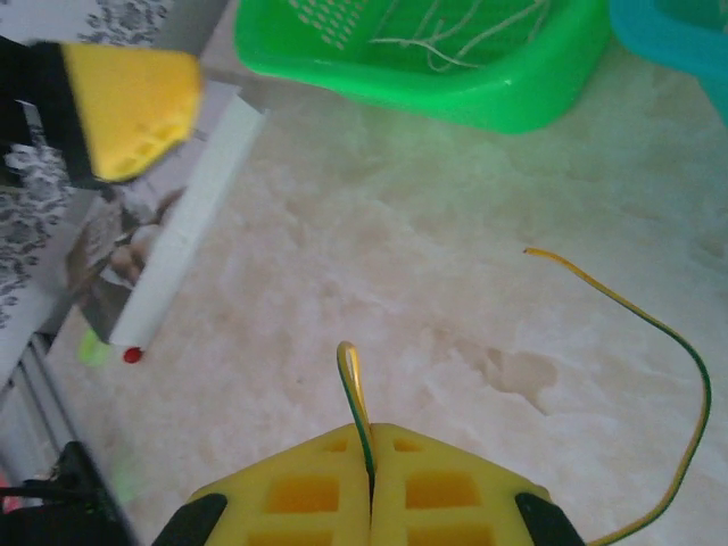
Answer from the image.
Input: Next: point column 597, row 231 or point column 122, row 262, which is closer to the camera? Answer in a sentence.
Output: When point column 597, row 231 and point column 122, row 262 are compared by distance to the camera, the closer is point column 597, row 231.
Input: Taking 40 centimetres as the threshold, is point column 61, row 81 beyond it from the camera? Answer yes or no.
Output: No
Input: which is nearer, point column 118, row 360 or point column 217, row 408
Answer in a sentence.
Output: Weighing point column 118, row 360 against point column 217, row 408 for camera distance, the nearer is point column 217, row 408.
Input: Point column 217, row 408 to point column 229, row 93, how far? Answer in a sentence.
Output: The vector from point column 217, row 408 to point column 229, row 93 has a length of 28.1 centimetres.
Input: Less than 60 centimetres from the camera: is that where point column 229, row 93 is? Answer yes or no.
Output: Yes
Input: In this picture, how far from the camera is point column 239, row 196? Answer in a sentence.
Output: Point column 239, row 196 is at a depth of 42.7 centimetres.
Input: Determine the distance from point column 118, row 360 to point column 597, row 231. Answer in a sentence.
Output: The straight-line distance between point column 118, row 360 and point column 597, row 231 is 45.7 centimetres.
Input: In the actual world, point column 239, row 196 is how far from point column 61, row 81? Answer in a sentence.
Output: Point column 239, row 196 and point column 61, row 81 sit about 24.1 centimetres from each other.
